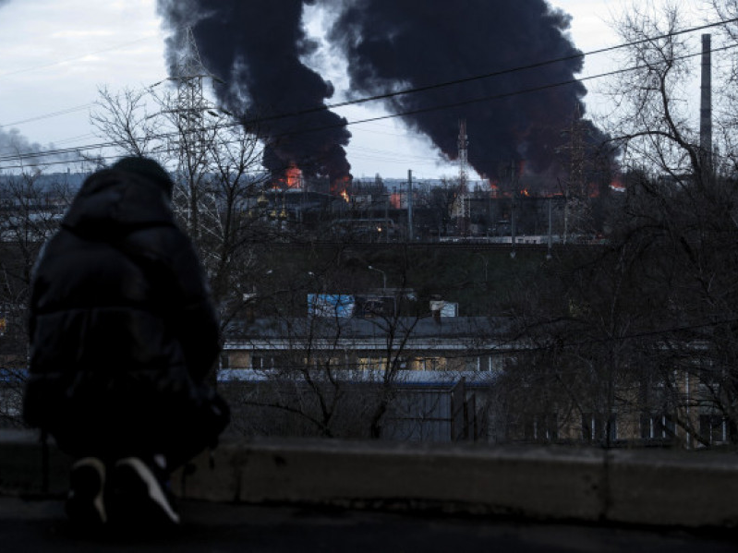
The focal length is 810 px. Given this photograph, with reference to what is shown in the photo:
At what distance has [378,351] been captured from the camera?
2531 cm

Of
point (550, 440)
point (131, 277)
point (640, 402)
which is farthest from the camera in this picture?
point (640, 402)

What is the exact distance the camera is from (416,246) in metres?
34.8

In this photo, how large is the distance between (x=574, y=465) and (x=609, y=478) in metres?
0.15

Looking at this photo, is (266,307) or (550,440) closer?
(550,440)

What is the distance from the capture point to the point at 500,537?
338 centimetres

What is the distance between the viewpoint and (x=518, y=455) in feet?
11.8

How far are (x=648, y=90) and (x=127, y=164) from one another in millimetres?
19379

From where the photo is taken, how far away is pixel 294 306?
20.4 metres

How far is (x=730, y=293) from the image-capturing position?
715 inches

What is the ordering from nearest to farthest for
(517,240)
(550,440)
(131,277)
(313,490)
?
(131,277) < (313,490) < (550,440) < (517,240)

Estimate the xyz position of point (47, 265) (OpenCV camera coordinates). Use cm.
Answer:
(-124, -4, 311)

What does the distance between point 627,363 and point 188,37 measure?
22.0 metres

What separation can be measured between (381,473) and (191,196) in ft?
56.3

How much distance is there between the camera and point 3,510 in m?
3.88

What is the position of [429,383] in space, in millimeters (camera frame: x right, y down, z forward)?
(1681, 3002, 22665)

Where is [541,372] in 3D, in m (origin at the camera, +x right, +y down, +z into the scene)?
(4.01, 2.23, 18.79)

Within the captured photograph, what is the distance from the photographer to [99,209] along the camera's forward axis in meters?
3.06

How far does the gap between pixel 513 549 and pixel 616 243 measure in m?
18.3

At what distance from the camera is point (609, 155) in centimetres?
2083

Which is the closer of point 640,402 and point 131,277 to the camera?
point 131,277

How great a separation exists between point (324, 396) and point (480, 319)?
15.0 m
